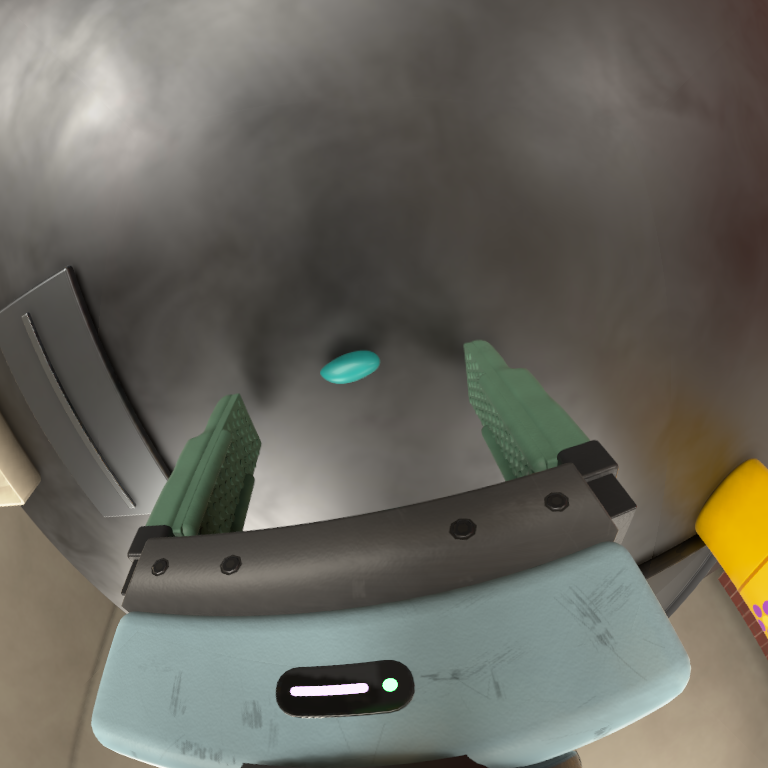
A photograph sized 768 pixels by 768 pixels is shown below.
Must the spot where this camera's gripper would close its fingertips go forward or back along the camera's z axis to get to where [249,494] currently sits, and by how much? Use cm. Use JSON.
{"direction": "back", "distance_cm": 2.7}

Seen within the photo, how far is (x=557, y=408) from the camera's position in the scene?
3.77 inches

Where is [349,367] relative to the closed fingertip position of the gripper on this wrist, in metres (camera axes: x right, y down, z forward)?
(-0.002, -0.012, -0.006)

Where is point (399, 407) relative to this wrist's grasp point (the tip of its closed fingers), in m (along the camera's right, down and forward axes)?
(0.019, 0.006, 0.018)

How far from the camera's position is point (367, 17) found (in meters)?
0.088

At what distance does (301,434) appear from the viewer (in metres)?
0.173

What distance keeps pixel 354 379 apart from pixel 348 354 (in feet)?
0.036

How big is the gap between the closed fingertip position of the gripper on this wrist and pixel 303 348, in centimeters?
3.0

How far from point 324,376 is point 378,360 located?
0.023m

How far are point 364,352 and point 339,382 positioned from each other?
0.016 meters

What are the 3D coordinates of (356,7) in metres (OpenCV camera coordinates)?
(-0.010, -0.142, 0.085)

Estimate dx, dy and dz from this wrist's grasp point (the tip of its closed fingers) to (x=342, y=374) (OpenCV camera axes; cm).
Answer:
(-0.5, -0.9, -0.5)

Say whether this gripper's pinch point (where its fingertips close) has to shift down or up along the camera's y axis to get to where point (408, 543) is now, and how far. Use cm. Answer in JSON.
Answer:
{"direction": "down", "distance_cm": 2.2}

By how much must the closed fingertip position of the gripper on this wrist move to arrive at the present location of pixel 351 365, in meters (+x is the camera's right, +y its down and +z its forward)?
(-0.001, -0.013, -0.006)

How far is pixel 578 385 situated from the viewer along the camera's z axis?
17.5cm

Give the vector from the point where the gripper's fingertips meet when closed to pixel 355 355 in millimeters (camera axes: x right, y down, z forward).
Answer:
(0, -17, -3)

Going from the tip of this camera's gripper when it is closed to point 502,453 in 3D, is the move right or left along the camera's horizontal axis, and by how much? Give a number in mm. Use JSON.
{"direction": "right", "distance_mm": 52}

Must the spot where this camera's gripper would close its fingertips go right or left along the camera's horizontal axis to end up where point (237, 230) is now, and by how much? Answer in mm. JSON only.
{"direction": "left", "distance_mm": 45}

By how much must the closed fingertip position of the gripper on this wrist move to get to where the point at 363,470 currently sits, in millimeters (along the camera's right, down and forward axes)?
(1, 40, 34)

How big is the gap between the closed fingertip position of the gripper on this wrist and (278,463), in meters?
0.062
